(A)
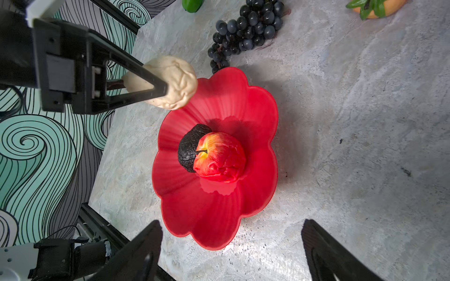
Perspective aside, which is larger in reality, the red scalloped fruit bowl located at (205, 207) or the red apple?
the red scalloped fruit bowl
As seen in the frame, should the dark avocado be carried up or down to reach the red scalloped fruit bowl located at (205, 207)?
down
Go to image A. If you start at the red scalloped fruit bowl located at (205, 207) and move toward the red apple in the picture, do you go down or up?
up
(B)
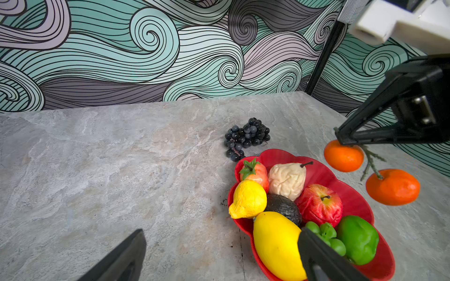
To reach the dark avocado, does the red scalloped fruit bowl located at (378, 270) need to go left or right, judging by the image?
left
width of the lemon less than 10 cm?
yes
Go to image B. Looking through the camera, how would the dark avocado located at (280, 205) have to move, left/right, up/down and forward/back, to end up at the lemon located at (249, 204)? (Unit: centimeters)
left: 5.6 cm, up: 1.3 cm, back: 2.9 cm
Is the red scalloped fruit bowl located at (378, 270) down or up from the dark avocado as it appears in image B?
down
